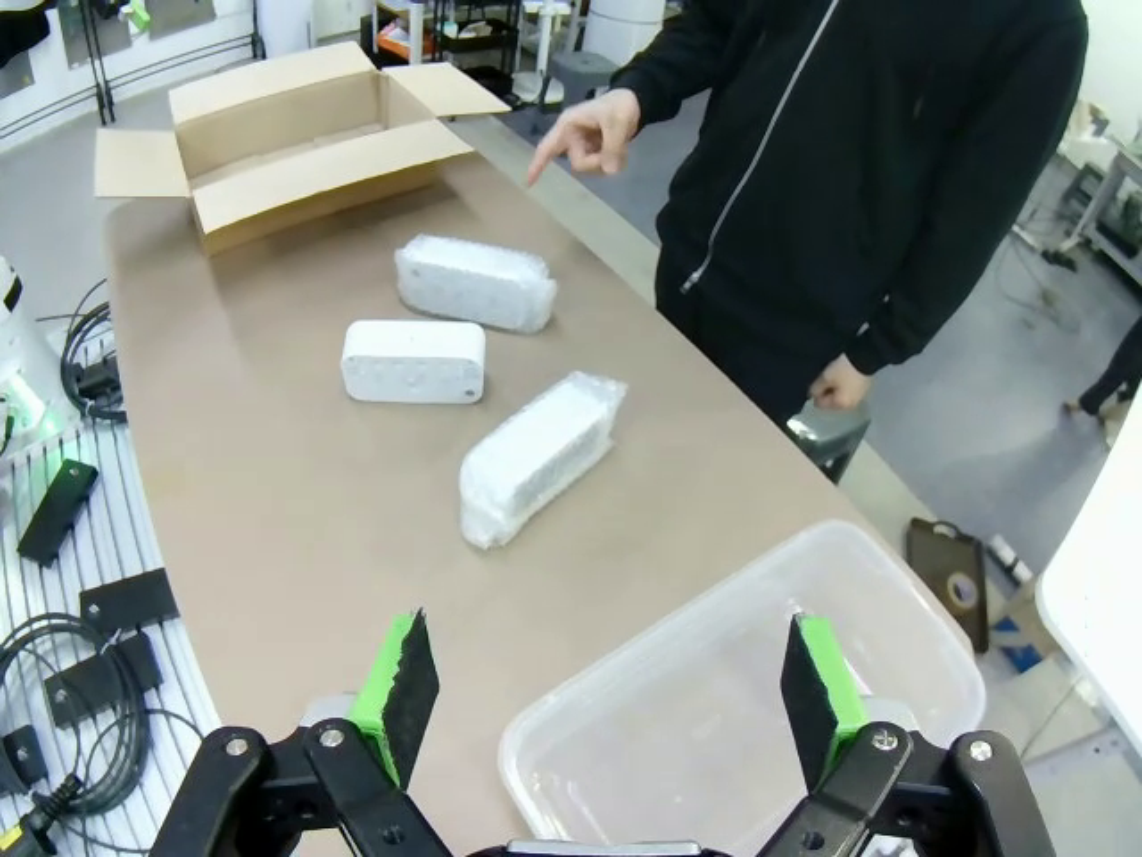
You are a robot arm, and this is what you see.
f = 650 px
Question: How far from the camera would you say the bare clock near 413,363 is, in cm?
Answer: approximately 58.2 cm

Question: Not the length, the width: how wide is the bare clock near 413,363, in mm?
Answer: approximately 80 mm

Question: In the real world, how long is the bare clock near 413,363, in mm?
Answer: approximately 135 mm

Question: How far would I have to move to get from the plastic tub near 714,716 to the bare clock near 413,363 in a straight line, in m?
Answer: approximately 0.404 m

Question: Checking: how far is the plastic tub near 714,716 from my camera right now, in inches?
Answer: approximately 18.8 in

